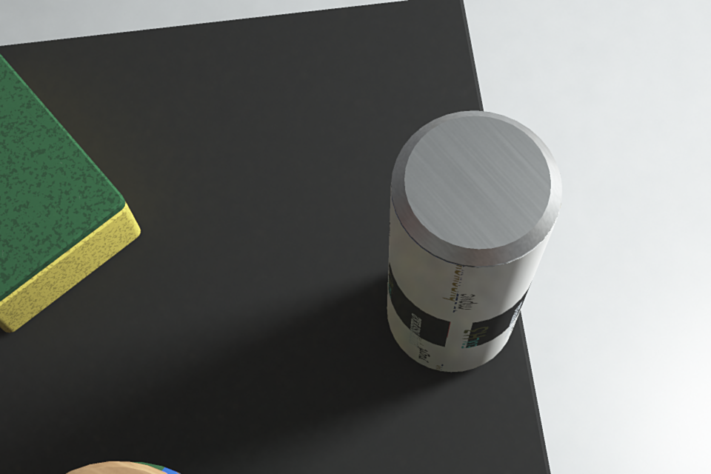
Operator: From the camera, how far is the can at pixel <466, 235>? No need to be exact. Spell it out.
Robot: Thirty-three centimetres
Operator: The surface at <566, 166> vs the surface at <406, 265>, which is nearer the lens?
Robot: The surface at <406, 265>
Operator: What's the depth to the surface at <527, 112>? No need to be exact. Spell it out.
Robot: One hundred thirty-six centimetres
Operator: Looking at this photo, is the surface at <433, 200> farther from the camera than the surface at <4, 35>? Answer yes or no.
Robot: No
